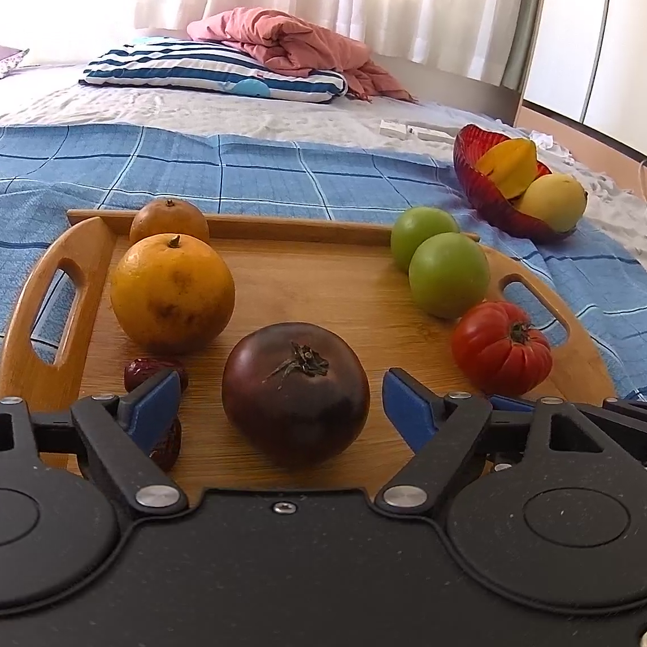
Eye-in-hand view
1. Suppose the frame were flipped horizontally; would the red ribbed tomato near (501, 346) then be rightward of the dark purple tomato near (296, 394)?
No
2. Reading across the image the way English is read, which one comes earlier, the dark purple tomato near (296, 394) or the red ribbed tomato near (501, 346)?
The dark purple tomato
